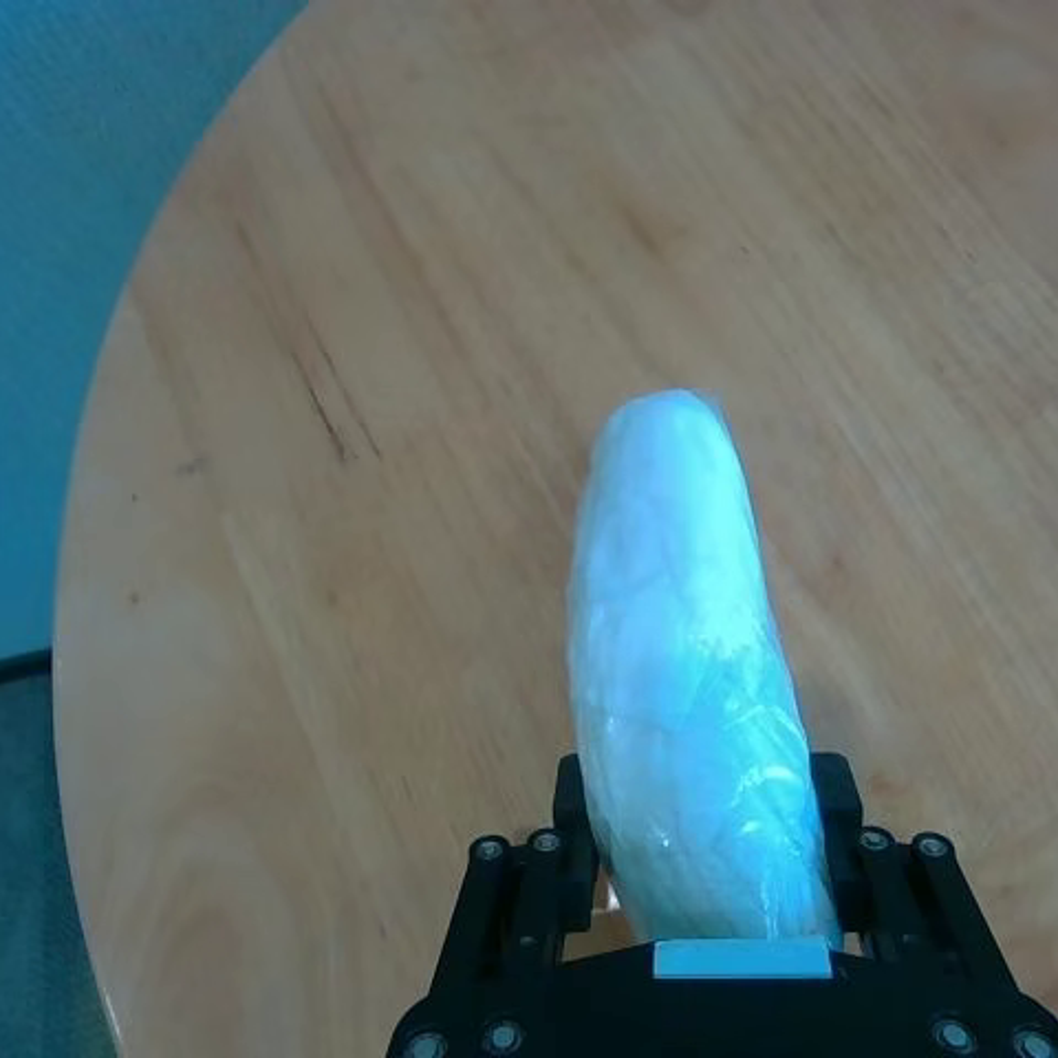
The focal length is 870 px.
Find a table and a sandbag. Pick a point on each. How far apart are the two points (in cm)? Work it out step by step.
Table: pixel (1015, 333), depth ≈ 23.4 cm
Sandbag: pixel (679, 640), depth ≈ 15.9 cm
Gap across the image ≈ 11.9 cm
Depth gap = 23.4 − 15.9 = 7.5 cm
Distance = √(gap across the image² + depth gap²) = √(11.9² + 7.5²) = 14.1 cm
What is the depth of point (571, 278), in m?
0.243
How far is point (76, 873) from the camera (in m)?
0.191
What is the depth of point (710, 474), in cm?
17.7
